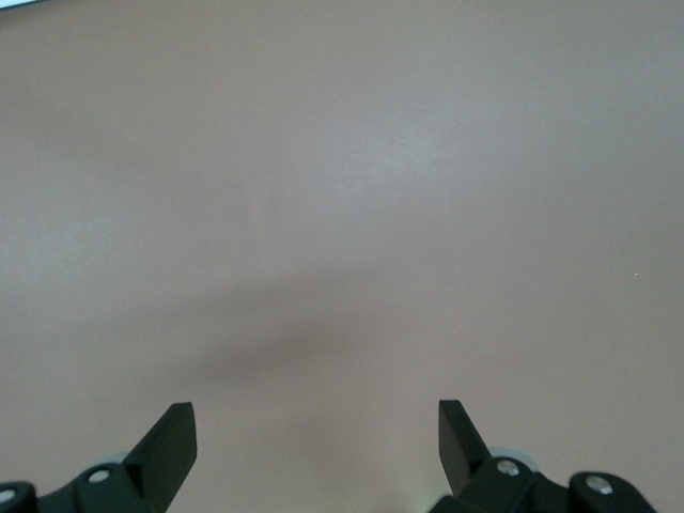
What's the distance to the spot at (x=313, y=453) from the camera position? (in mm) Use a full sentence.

In camera coordinates, the spot at (x=313, y=453) has a depth of 689 mm.

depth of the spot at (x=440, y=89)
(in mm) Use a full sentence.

The camera is separated from the spot at (x=440, y=89) by 615 mm.

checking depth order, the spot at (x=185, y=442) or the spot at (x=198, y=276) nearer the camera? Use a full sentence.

Between the spot at (x=185, y=442) and the spot at (x=198, y=276), the one that comes first in depth is the spot at (x=185, y=442).

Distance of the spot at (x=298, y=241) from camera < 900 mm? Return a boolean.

true

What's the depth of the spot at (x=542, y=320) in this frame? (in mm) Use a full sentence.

The camera is separated from the spot at (x=542, y=320) by 657 mm.

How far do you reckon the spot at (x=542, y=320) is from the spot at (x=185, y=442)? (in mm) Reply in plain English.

Straight-line distance, the spot at (x=542, y=320) to the spot at (x=185, y=442): 634 mm.

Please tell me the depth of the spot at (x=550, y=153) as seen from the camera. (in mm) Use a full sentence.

The spot at (x=550, y=153) appears at a camera distance of 624 mm.

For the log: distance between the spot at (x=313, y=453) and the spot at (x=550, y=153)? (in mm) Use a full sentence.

Measured point to point, the spot at (x=313, y=453) and the spot at (x=550, y=153) are 612 mm apart.

